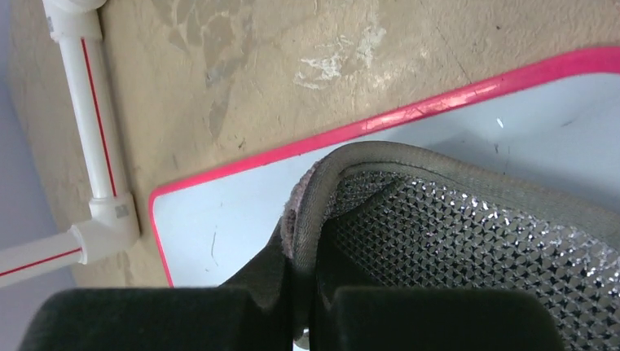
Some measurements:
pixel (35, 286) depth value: 55 centimeters.
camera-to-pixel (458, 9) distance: 10 centimeters.
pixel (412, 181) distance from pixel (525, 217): 3 centimeters.
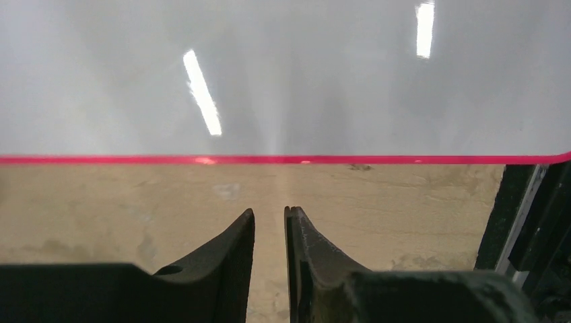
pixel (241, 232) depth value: 11 centimeters.
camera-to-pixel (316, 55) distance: 14 centimeters.
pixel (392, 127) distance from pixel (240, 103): 9 centimeters.
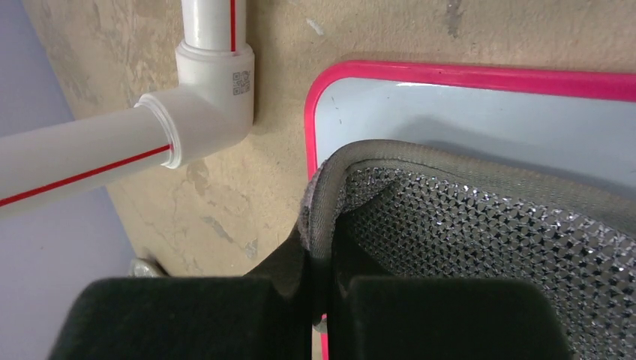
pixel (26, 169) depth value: 10 centimeters.
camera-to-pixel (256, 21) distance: 14 centimeters.
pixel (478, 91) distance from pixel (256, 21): 10 centimeters.
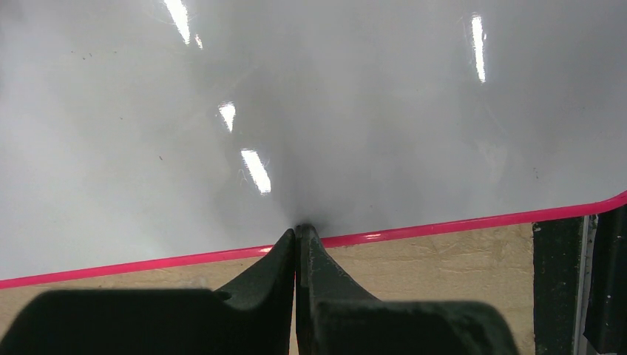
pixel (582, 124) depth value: 12 centimeters.
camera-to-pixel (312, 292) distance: 8 centimeters.
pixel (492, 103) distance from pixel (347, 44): 6 centimeters.
